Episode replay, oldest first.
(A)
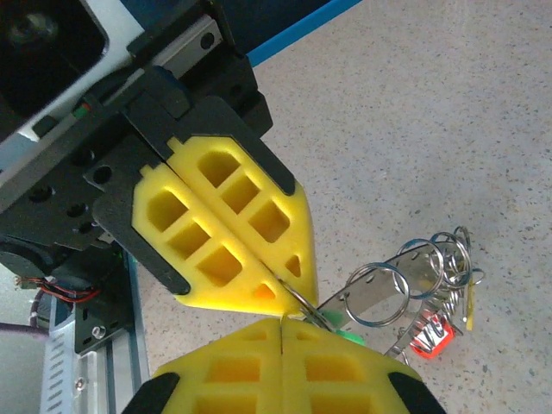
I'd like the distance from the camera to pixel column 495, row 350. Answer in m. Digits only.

0.232

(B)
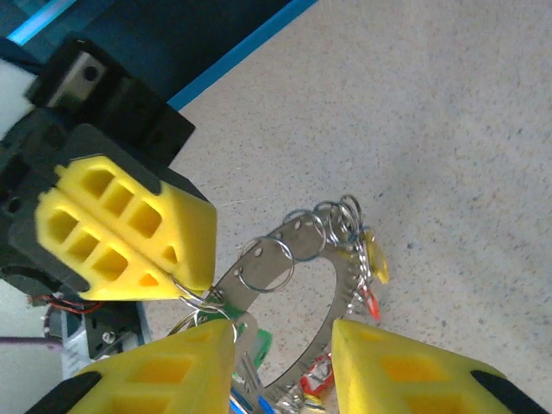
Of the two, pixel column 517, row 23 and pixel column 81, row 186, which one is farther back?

pixel column 517, row 23

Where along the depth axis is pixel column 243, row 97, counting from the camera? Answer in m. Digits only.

0.538

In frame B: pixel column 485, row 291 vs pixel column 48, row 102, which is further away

pixel column 485, row 291

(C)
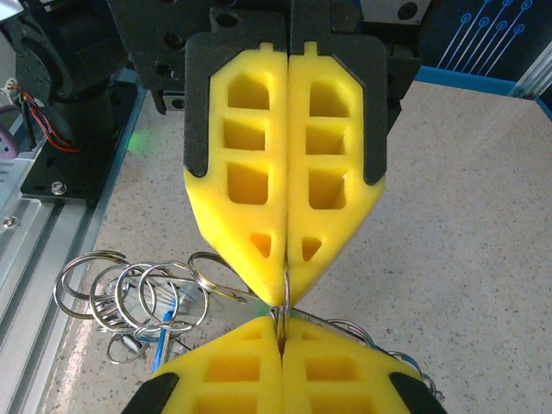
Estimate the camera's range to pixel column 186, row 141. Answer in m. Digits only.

0.082

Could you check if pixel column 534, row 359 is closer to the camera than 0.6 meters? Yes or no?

yes

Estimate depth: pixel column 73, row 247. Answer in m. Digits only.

0.309

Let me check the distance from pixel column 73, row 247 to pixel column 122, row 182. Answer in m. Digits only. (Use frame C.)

0.085

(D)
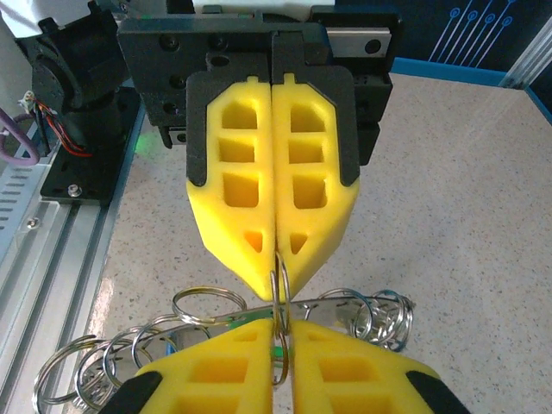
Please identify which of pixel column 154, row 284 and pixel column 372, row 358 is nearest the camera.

pixel column 372, row 358

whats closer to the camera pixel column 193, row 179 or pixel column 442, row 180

pixel column 193, row 179

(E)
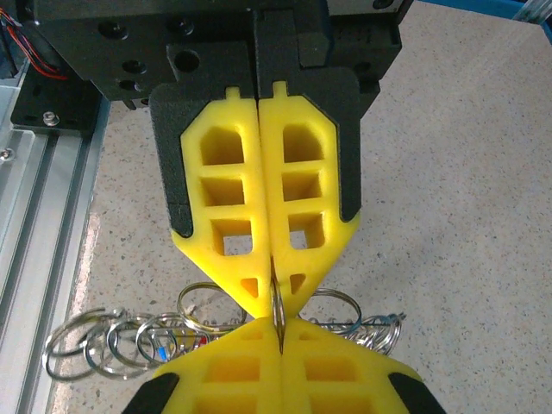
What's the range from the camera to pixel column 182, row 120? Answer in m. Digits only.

0.084

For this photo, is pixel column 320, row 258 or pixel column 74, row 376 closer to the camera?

pixel column 320, row 258

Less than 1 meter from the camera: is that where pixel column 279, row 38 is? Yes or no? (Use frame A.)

yes

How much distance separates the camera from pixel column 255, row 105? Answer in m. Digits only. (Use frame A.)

0.150

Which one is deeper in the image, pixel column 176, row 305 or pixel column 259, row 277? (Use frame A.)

pixel column 176, row 305

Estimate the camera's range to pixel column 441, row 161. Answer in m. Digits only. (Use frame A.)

0.333

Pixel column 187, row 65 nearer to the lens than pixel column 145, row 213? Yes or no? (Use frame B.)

no

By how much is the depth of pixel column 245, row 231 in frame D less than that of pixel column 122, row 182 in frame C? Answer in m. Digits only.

0.269

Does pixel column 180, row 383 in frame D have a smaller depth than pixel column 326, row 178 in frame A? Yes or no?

yes

